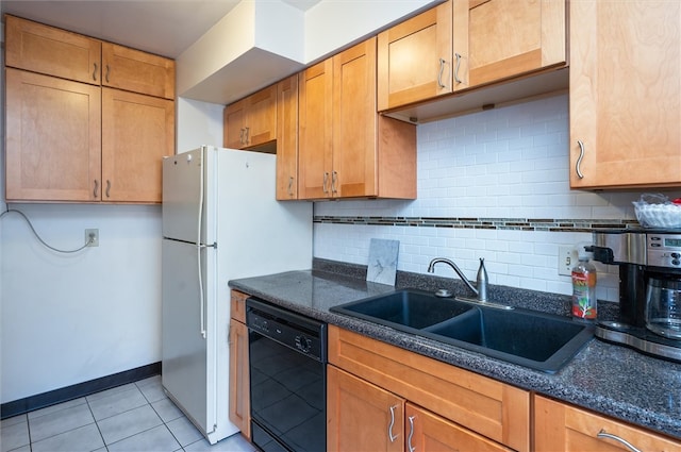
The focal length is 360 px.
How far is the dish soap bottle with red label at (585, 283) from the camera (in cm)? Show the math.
Opposite edges: (584, 246), (584, 320)
Real size: about 26.7 cm
Size in pixels = 320 - 246 = 74 px
Distance from the camera = focal length * real size / size in pixels = 360 * 26.7 / 74 = 129.9 cm
